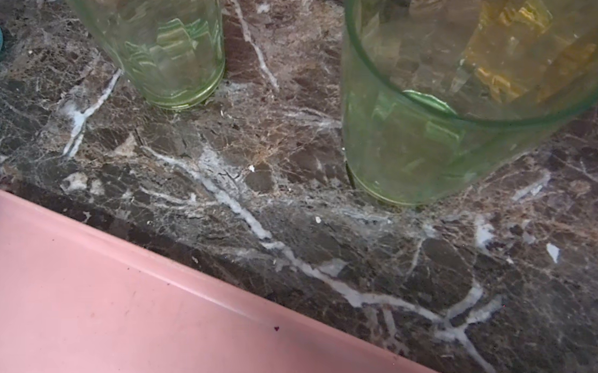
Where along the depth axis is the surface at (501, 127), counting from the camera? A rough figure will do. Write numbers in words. Eleven centimetres.
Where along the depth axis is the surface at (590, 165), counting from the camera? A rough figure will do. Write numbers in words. Twenty-one centimetres.
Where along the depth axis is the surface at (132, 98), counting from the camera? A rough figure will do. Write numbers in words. Twenty-two centimetres.
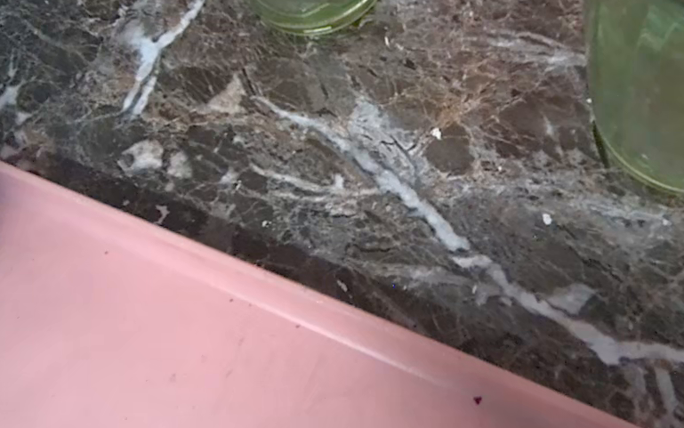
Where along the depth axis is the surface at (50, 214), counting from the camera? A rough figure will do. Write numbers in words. Twenty-three centimetres.
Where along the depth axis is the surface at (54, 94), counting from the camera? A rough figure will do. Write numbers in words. Twenty-five centimetres.
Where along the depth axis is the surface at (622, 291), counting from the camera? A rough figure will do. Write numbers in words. Seventeen centimetres.
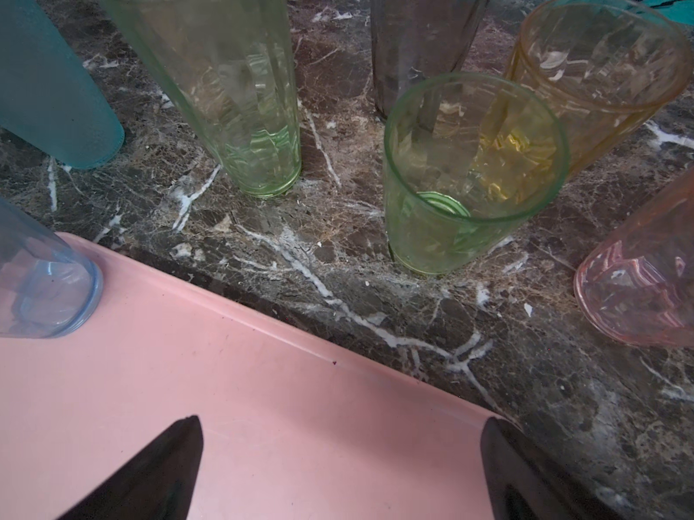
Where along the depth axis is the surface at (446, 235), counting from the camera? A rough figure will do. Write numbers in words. Fourteen centimetres.
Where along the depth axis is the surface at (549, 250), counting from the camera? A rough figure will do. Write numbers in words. Twenty-two centimetres.
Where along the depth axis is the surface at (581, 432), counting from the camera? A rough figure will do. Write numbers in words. Seventeen centimetres.
